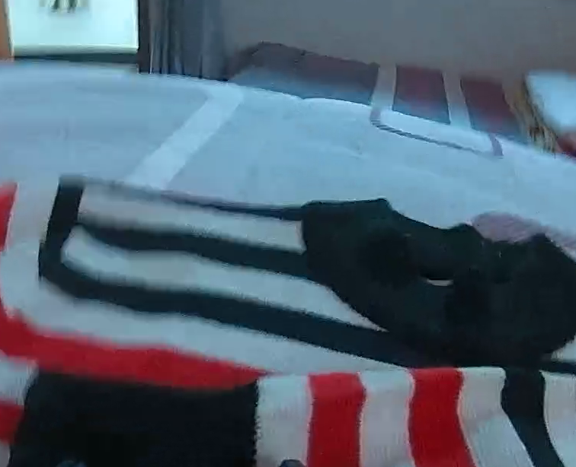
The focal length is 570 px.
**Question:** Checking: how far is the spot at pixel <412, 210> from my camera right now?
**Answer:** 31.5 centimeters

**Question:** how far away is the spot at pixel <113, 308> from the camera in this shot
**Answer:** 21.2 centimeters

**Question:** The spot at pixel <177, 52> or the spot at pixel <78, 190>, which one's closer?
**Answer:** The spot at pixel <78, 190>

